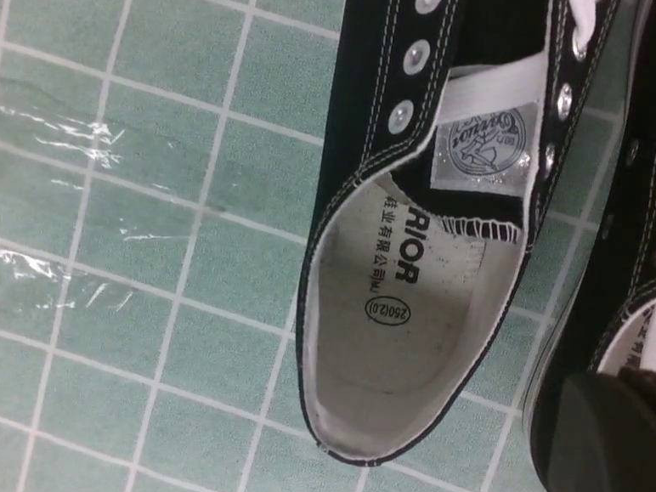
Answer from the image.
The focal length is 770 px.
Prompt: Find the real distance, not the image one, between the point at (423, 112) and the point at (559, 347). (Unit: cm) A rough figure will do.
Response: 12 centimeters

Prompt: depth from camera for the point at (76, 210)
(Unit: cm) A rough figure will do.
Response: 32 centimeters

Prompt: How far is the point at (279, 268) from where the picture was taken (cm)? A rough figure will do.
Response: 32 centimeters

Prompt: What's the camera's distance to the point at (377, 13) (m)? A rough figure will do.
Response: 0.23 meters

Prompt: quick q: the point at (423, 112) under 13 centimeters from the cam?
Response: no

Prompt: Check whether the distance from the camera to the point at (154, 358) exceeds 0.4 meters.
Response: no

